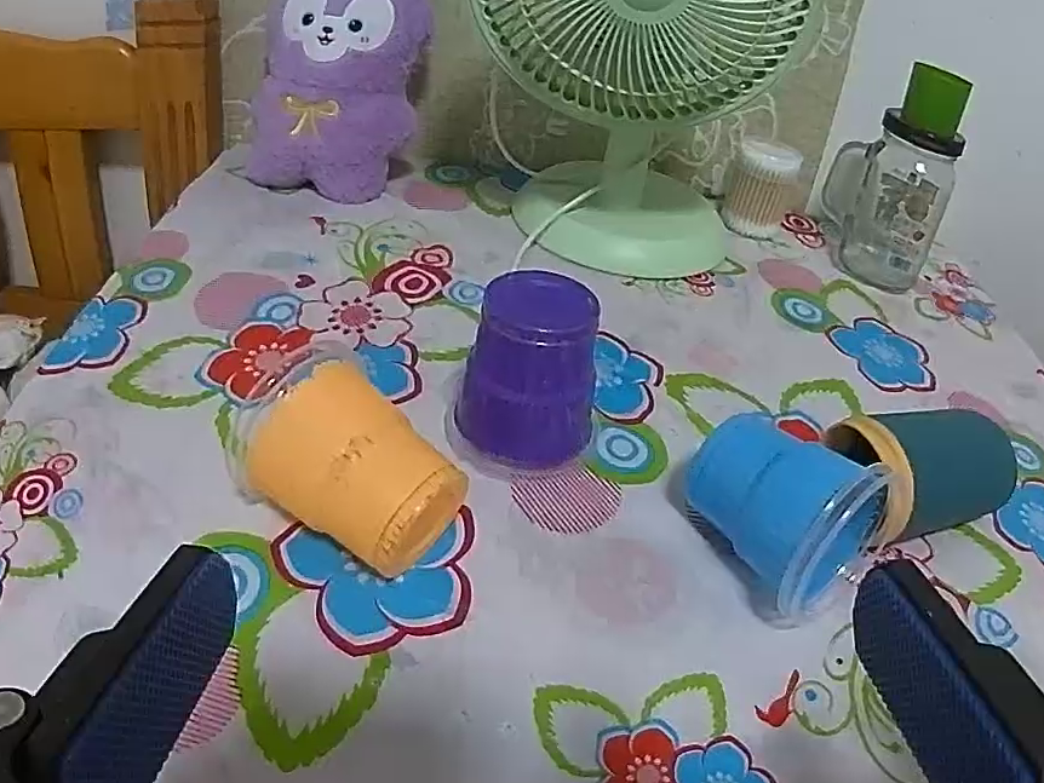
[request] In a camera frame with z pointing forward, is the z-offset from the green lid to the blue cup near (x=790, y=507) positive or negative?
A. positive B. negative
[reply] B
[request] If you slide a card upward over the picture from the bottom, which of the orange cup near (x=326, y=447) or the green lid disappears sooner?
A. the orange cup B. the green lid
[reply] A
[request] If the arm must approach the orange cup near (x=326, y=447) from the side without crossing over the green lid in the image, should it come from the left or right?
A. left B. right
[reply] A
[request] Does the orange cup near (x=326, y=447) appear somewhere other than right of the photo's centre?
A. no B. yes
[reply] B
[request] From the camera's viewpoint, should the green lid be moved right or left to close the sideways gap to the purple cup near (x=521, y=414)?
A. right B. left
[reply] B
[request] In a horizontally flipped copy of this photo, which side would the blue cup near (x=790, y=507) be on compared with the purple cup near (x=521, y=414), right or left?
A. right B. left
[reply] B
